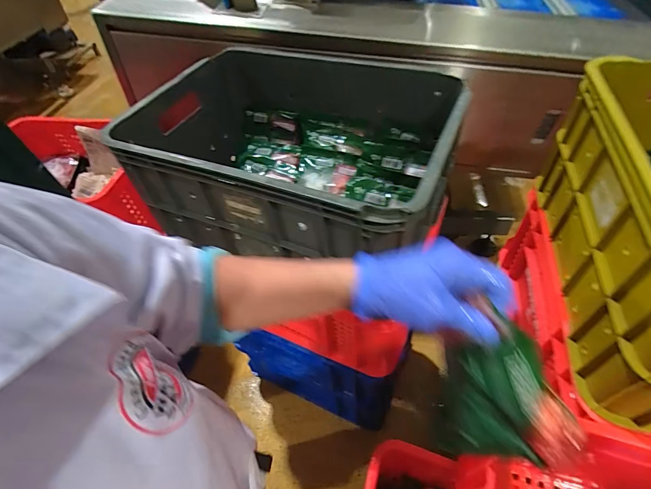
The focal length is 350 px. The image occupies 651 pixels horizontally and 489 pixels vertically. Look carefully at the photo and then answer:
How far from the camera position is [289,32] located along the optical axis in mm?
851

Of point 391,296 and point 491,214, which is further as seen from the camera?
point 491,214

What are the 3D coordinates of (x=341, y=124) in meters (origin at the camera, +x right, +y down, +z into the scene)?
(0.034, -0.249, 0.730)

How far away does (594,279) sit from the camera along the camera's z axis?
49.0 centimetres

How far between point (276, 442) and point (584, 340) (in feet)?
3.315

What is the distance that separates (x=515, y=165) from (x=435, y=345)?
2.277ft

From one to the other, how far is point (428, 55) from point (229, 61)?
1.474ft

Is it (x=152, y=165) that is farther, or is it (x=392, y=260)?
(x=152, y=165)

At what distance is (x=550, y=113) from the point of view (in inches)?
33.56

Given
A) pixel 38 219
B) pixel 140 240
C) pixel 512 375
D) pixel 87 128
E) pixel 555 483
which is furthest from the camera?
pixel 87 128

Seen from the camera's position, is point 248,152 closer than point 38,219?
No

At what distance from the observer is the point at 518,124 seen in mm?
907

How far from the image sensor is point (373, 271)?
28.7cm

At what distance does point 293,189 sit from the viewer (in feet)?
1.394

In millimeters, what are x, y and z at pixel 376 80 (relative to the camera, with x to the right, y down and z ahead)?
(92, -295, 633)

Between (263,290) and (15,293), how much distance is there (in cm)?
18.0

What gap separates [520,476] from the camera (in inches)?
23.80

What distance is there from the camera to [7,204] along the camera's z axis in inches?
7.72

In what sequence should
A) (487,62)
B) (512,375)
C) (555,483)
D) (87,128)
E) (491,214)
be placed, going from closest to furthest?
(512,375) < (555,483) < (487,62) < (87,128) < (491,214)

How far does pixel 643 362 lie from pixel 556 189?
354 mm

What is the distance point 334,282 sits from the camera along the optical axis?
0.978 feet

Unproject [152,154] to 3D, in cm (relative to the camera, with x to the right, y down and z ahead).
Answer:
(-24.7, -12.8, 50.2)

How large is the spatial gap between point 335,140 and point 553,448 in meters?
0.627
